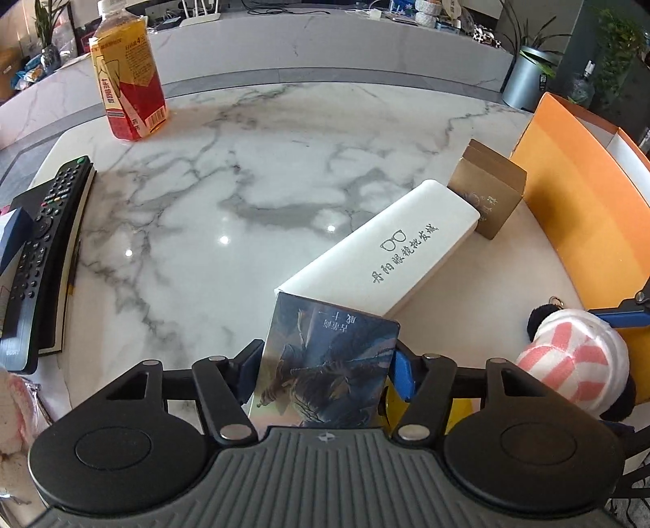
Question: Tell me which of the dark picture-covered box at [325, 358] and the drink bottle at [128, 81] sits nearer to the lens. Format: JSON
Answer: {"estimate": "dark picture-covered box"}

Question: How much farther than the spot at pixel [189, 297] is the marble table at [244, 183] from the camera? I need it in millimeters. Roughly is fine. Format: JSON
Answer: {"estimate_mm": 59}

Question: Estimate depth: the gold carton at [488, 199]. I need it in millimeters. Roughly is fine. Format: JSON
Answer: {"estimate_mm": 210}

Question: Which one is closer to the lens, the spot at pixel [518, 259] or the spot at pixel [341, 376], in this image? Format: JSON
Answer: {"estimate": "spot at pixel [341, 376]"}

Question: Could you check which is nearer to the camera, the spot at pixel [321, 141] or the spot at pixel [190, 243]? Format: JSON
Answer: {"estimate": "spot at pixel [190, 243]"}

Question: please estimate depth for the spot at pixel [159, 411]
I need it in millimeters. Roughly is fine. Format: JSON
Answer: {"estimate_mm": 62}

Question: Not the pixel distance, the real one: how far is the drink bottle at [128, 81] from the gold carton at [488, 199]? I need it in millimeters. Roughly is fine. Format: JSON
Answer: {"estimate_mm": 357}

